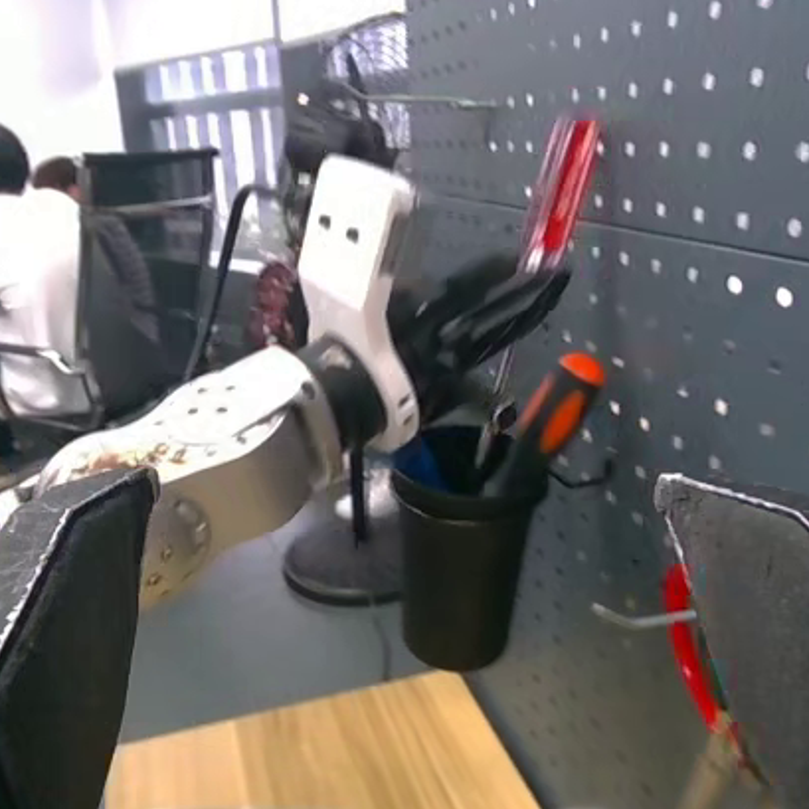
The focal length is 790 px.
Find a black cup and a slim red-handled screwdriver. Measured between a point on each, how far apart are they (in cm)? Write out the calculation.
Black cup: at (461, 622), depth ≈ 38.2 cm
Slim red-handled screwdriver: at (562, 400), depth ≈ 35.0 cm
Gap across the image ≈ 11.5 cm
Depth gap = 38.2 − 35.0 = 3.2 cm
Straight-line distance = √(gap across the image² + depth gap²) = √(11.5² + 3.2²) = 11.9 cm
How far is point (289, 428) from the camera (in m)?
0.292
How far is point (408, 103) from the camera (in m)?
0.602
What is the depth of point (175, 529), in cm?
27.3
